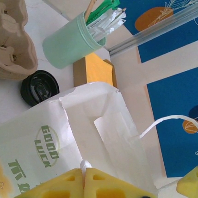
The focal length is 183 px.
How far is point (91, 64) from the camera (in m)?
0.655
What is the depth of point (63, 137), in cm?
13.1
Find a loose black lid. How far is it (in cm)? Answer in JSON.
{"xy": [40, 87], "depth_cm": 44.1}
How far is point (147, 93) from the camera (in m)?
0.846
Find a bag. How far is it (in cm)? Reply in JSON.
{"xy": [25, 152], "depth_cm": 15.5}
